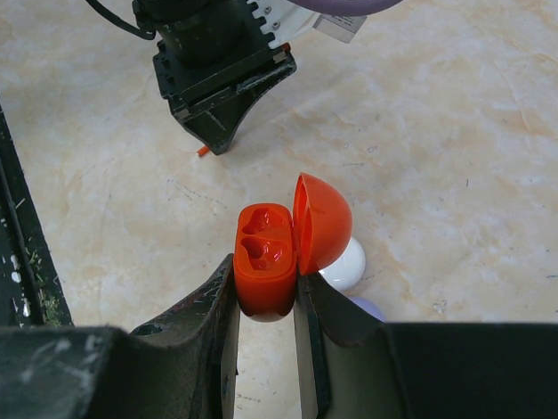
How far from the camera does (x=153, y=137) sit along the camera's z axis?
1.193 ft

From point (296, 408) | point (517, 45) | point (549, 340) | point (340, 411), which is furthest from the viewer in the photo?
point (517, 45)

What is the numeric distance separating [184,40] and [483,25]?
0.350m

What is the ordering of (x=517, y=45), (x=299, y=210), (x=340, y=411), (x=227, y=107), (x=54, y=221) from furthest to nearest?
(x=517, y=45), (x=54, y=221), (x=227, y=107), (x=299, y=210), (x=340, y=411)

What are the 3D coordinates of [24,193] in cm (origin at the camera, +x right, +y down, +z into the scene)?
(-25.8, -1.7, 35.1)

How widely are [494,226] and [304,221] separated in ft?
0.830

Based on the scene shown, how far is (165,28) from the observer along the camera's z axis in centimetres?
21.7

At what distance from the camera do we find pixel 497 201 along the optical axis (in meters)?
0.307

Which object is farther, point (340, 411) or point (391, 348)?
point (340, 411)

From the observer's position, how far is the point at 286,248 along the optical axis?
12.0 cm

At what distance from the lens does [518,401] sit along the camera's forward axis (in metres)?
0.030

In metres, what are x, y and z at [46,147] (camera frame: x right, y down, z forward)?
(-0.248, -0.066, 0.370)

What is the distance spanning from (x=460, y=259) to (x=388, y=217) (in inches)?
2.69

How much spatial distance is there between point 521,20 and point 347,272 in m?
0.360

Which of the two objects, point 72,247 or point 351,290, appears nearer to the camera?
point 351,290

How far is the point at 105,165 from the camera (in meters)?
0.354

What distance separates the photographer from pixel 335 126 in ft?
1.153

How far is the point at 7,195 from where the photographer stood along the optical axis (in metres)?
0.351

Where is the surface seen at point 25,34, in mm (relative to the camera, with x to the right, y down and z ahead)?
(-323, -223, 444)

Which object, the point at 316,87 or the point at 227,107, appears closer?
the point at 227,107

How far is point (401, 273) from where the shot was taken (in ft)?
0.946

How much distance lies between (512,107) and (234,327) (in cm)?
36.8

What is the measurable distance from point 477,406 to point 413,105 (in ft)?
1.205
